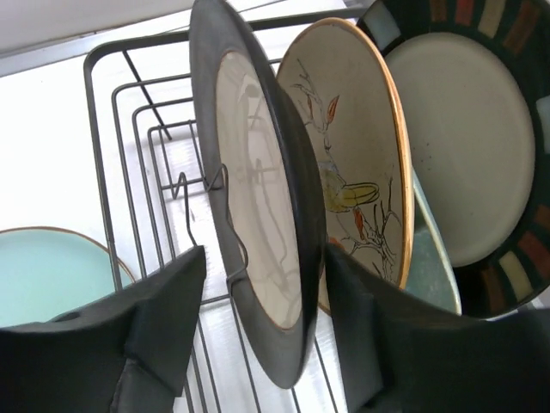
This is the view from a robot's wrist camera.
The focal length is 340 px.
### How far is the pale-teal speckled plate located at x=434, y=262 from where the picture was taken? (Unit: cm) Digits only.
19.1

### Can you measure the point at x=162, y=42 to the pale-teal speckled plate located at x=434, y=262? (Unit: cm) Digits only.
24.3

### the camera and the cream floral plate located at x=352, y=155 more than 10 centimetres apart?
yes

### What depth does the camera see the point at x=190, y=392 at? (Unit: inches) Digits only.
11.2

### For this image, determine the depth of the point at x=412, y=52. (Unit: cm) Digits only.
22.5

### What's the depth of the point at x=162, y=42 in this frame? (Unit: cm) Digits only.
25.4

